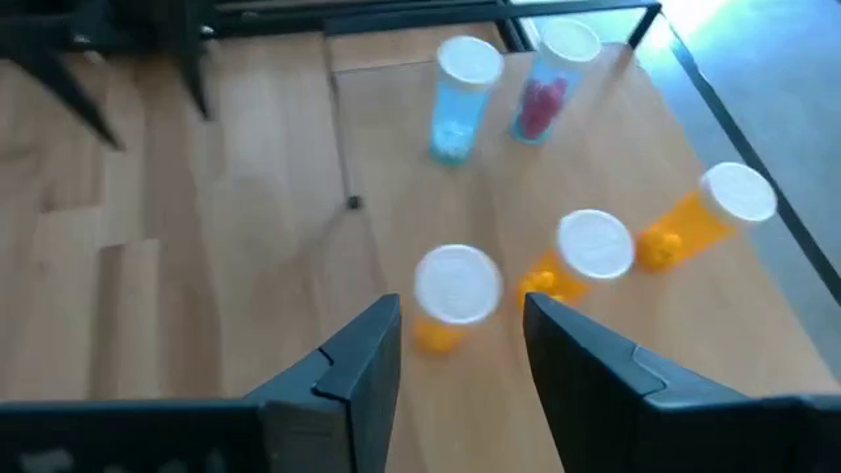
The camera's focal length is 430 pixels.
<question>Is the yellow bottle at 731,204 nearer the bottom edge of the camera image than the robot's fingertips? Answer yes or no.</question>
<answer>No.</answer>
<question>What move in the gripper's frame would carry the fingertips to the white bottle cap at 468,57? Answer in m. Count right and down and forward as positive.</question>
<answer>[+0.006, -0.064, +0.095]</answer>
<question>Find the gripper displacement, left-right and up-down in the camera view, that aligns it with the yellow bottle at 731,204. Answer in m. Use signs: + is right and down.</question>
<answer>[+0.102, -0.012]</answer>
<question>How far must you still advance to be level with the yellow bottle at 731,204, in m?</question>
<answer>0.055</answer>
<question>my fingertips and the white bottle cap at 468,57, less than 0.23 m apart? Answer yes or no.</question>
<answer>Yes.</answer>
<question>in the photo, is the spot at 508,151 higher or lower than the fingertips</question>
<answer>Higher.</answer>
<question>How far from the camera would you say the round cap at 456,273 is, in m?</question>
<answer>0.134</answer>
